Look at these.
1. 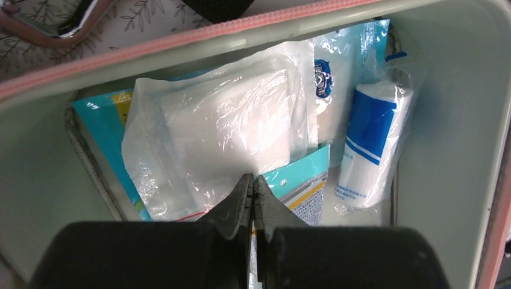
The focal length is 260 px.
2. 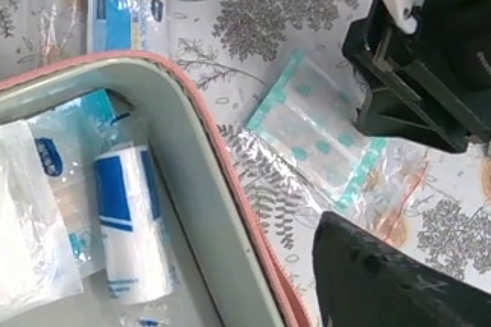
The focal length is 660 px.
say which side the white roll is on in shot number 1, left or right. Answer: right
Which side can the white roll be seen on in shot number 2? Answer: left
